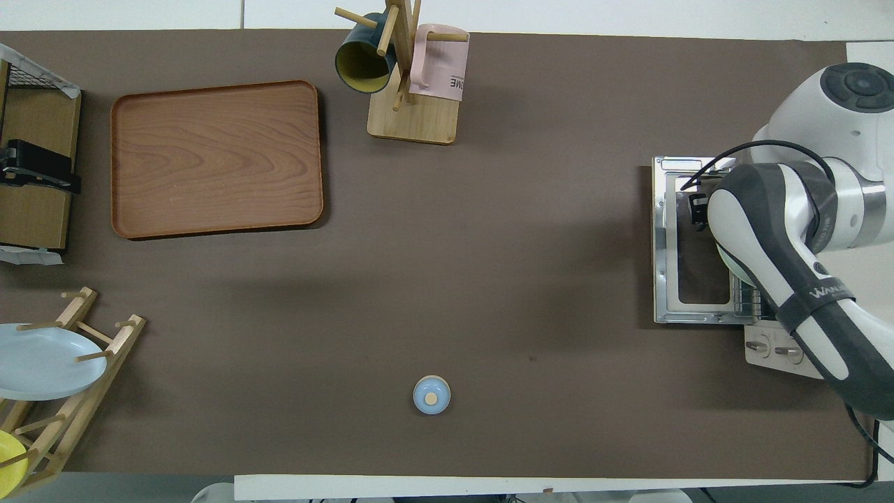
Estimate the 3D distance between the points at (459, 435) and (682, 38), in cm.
82.5
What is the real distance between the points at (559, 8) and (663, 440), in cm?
79.8
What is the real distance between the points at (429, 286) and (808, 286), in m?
0.555
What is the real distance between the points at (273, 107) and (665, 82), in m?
0.721
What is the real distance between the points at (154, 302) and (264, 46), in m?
0.501
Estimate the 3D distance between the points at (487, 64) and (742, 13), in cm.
48.7
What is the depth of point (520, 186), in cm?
86.3
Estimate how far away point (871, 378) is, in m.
0.367
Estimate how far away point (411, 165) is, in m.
0.871
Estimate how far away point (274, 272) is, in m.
0.847
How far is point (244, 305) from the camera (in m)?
0.839
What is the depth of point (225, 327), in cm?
83.7
